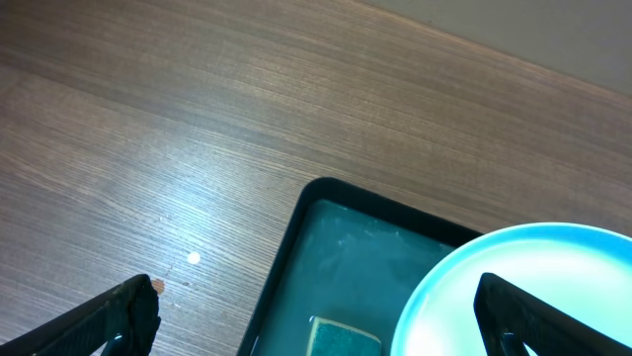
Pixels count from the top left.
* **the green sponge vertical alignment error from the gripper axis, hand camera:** down by 0.152 m
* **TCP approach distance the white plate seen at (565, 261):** 0.082 m
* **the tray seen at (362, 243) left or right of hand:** right
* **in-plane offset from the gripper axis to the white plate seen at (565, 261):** right by 0.153 m, down by 0.059 m
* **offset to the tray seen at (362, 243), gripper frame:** right by 0.045 m, down by 0.120 m, forward by 0.180 m
